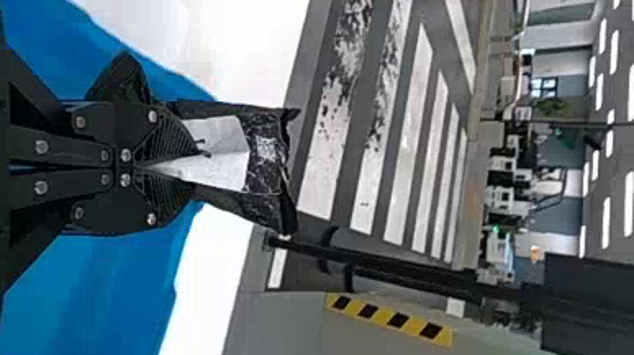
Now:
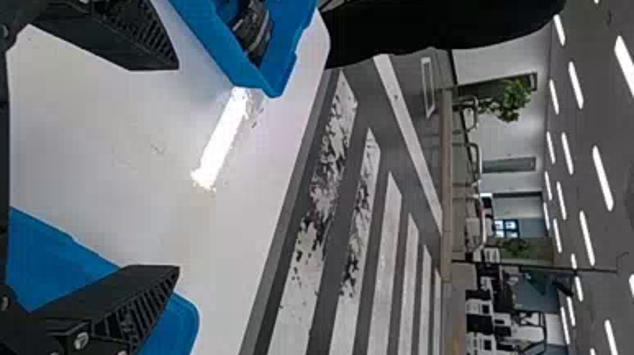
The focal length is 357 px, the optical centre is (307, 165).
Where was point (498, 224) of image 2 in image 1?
[535, 83]
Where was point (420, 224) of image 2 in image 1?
[450, 83]
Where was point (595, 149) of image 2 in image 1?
out of view
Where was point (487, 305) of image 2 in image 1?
[510, 162]
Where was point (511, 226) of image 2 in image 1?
[550, 85]
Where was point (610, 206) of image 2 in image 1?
out of view
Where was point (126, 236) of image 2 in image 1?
[145, 39]
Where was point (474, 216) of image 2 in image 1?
[510, 74]
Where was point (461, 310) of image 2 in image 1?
[483, 166]
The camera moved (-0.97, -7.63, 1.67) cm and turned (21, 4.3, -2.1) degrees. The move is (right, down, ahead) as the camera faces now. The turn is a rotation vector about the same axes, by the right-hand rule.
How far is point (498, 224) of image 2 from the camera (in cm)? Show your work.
Same point in image 1: (535, 83)
Lens distortion: small
With the camera's turn undone = (535, 83) rotated by (-21, -4.3, 2.1) degrees = (497, 224)
Parallax in x = 497 - 498 = -1 px, too small to triangulate
Depth by eye ≈ 973.3 cm
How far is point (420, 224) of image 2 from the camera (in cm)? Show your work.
Same point in image 1: (450, 83)
Lens distortion: small
With the camera's turn undone = (450, 83) rotated by (-21, -4.3, 2.1) degrees = (418, 221)
Parallax in y = 221 - 224 = -3 px, too small to triangulate
Depth by eye ≈ 516.4 cm
